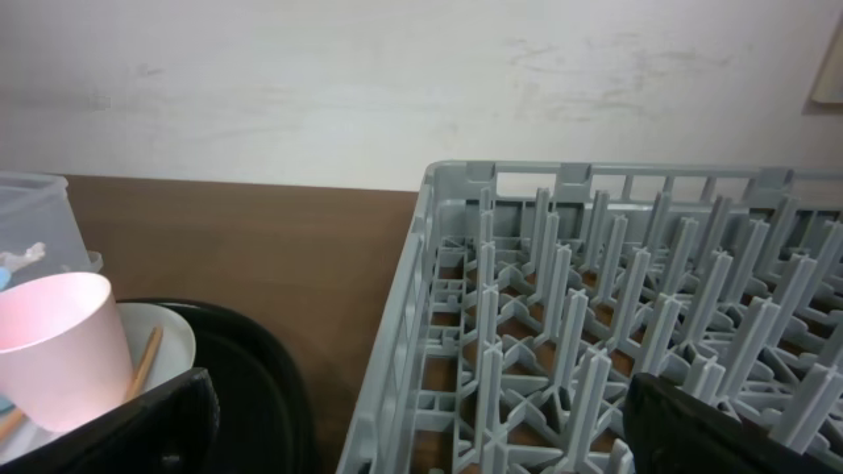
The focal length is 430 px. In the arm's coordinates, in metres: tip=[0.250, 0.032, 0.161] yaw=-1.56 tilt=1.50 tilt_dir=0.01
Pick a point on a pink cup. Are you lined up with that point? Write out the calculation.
Pink cup: at (66, 361)
Where the gripper would land if lowered straight down: below the picture
Gap right in the picture: about -0.219 m
Gap up in the picture: about 0.123 m
Picture right, in the arm's axes = (cos(yaw), sin(yaw)) = (cos(-1.56), sin(-1.56)) = (0.011, -1.000)
Picture up, in the arm's axes = (-sin(yaw), cos(yaw)) = (1.000, 0.011)
Move = gap right * picture right + gap up * picture up = -0.219 * (0.011, -1.000) + 0.123 * (1.000, 0.011) = (0.121, 0.220) m
Goal = tip + move = (0.250, 0.032) + (0.121, 0.220) = (0.371, 0.252) m
Length of the move = sqrt(0.121^2 + 0.220^2) = 0.251 m
Lined up (within 0.02 m)? 0.251 >= 0.02, so no
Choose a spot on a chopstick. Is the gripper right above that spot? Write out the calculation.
Chopstick: at (136, 383)
Where the gripper would land if lowered straight down: below the picture
Gap right in the picture: about -0.208 m
Gap up in the picture: about 0.150 m
Picture right, in the arm's axes = (cos(yaw), sin(yaw)) = (cos(-1.56), sin(-1.56)) = (0.011, -1.000)
Picture up, in the arm's axes = (-sin(yaw), cos(yaw)) = (1.000, 0.011)
Move = gap right * picture right + gap up * picture up = -0.208 * (0.011, -1.000) + 0.150 * (1.000, 0.011) = (0.148, 0.210) m
Goal = tip + move = (0.250, 0.032) + (0.148, 0.210) = (0.398, 0.242) m
Length of the move = sqrt(0.148^2 + 0.210^2) = 0.257 m
Lined up (within 0.02 m)? 0.257 >= 0.02, so no
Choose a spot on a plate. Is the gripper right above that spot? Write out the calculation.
Plate: at (141, 316)
Where the gripper would land if lowered straight down: below the picture
Gap right in the picture: about -0.243 m
Gap up in the picture: about 0.219 m
Picture right, in the arm's axes = (cos(yaw), sin(yaw)) = (cos(-1.56), sin(-1.56)) = (0.011, -1.000)
Picture up, in the arm's axes = (-sin(yaw), cos(yaw)) = (1.000, 0.011)
Move = gap right * picture right + gap up * picture up = -0.243 * (0.011, -1.000) + 0.219 * (1.000, 0.011) = (0.216, 0.245) m
Goal = tip + move = (0.250, 0.032) + (0.216, 0.245) = (0.466, 0.277) m
Length of the move = sqrt(0.216^2 + 0.245^2) = 0.327 m
Lined up (within 0.02 m)? 0.327 >= 0.02, so no
